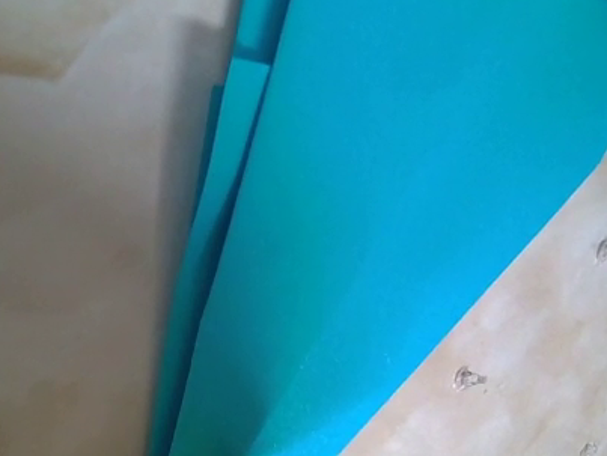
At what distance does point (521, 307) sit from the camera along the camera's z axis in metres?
0.137

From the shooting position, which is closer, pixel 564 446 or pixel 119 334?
pixel 119 334

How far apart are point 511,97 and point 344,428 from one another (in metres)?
0.068

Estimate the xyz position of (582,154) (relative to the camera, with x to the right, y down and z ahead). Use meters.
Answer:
(0.059, -0.015, 0.131)

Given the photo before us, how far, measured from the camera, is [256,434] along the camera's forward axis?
3.76 inches

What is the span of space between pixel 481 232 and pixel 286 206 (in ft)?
0.158

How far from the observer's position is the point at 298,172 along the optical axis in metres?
0.087

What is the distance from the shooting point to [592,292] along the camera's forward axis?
0.155 metres

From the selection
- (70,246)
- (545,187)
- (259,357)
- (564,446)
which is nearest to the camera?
(70,246)

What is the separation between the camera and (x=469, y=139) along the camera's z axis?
107 millimetres

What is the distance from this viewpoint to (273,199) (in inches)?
3.38

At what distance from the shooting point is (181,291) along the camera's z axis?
81mm

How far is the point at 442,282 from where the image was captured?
0.378 feet

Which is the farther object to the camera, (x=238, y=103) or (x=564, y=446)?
(x=564, y=446)

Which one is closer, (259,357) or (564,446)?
(259,357)

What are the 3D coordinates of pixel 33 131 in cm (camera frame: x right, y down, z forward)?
(-3.0, -1.1, 6.5)

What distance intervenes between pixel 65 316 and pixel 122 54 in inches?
1.29

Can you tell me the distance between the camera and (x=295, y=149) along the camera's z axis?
86 millimetres

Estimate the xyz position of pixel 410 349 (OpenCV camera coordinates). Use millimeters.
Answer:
(21, 24, 115)

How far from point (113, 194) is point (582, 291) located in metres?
0.124

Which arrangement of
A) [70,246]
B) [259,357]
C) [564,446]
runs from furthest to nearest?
1. [564,446]
2. [259,357]
3. [70,246]

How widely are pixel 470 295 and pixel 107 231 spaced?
78mm

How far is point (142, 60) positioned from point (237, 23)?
0.014 metres
